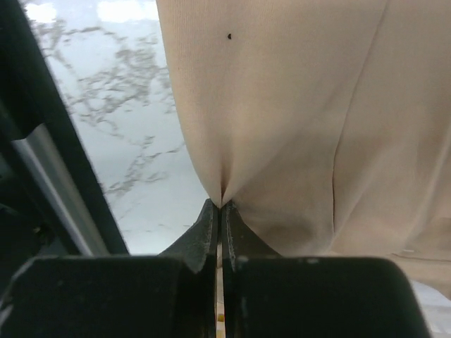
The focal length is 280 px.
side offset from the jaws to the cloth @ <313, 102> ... right by 47 millimetres
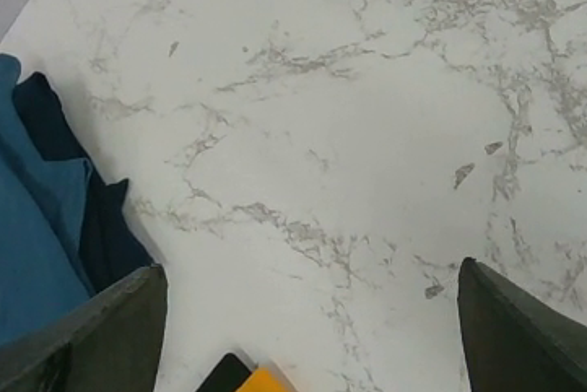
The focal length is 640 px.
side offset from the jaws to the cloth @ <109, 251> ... left by 129 millimetres
